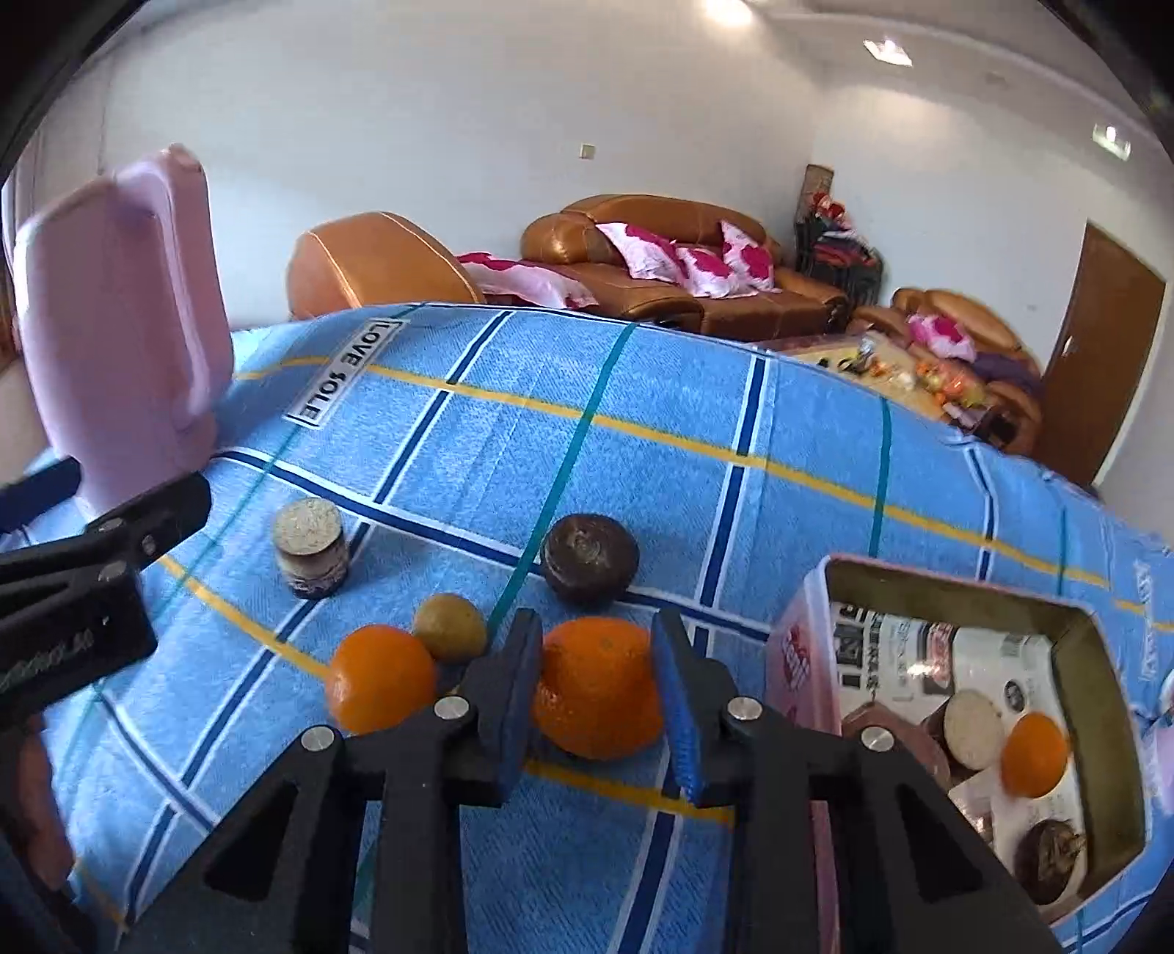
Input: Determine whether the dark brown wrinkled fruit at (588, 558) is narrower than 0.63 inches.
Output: No
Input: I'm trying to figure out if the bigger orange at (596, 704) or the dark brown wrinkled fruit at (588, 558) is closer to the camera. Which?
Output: bigger orange
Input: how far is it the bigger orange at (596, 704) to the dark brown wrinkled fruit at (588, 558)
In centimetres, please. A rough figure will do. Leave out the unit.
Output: 6
